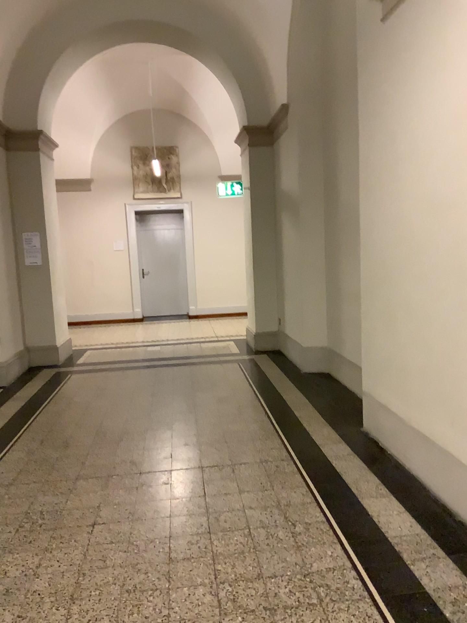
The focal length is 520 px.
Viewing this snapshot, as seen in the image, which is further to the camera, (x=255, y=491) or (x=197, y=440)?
(x=197, y=440)

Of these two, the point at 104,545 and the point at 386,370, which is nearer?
the point at 104,545

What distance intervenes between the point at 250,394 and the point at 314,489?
6.41ft

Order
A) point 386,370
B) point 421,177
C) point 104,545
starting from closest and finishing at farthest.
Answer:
1. point 104,545
2. point 421,177
3. point 386,370

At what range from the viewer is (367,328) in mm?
3799

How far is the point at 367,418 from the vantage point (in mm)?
3822

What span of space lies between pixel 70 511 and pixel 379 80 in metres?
3.23

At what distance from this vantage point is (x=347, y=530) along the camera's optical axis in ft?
8.28

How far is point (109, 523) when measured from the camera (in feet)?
8.84

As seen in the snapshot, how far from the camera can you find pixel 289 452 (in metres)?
3.52

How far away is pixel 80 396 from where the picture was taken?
4988mm

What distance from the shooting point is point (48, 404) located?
481 cm

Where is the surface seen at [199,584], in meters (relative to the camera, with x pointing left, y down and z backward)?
(0.14, 1.18, -2.19)

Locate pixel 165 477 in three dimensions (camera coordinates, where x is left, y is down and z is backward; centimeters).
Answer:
(42, 107, -322)

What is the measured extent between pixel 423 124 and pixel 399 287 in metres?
0.98

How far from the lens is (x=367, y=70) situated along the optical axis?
3.65 meters

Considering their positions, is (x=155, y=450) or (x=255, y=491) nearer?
(x=255, y=491)

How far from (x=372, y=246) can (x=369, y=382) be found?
1.01 metres

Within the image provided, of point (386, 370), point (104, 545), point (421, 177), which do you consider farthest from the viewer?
point (386, 370)

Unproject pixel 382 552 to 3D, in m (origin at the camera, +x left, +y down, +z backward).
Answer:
(-0.67, 1.12, -2.34)

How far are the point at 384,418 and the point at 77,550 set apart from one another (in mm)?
2170

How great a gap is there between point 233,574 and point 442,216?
1.97 meters

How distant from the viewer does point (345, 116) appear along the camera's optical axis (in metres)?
4.74
